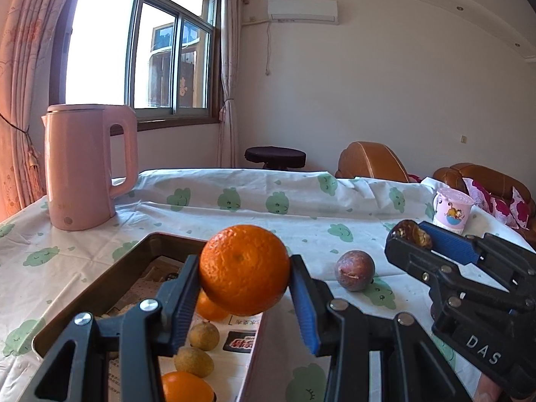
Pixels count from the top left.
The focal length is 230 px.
Can I get the width of the orange?
=> Approximately 4.2 centimetres.
Using depth, how far is the orange at (244, 274) from the tin at (114, 279)?
=> It's about 16.8 centimetres.
